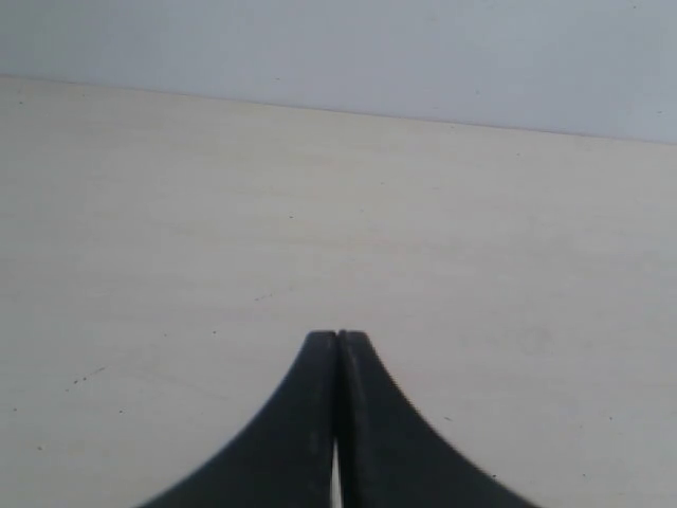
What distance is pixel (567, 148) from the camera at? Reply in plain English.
From the lens, pixel (567, 148) is about 0.663 m away.
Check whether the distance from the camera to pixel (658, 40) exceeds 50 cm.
Yes
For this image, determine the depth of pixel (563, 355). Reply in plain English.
From the lens, pixel (563, 355) is about 0.368 m away.
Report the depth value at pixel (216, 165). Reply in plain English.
The estimated depth of pixel (216, 165) from the camera is 0.522 m.
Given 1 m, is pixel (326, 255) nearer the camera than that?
Yes
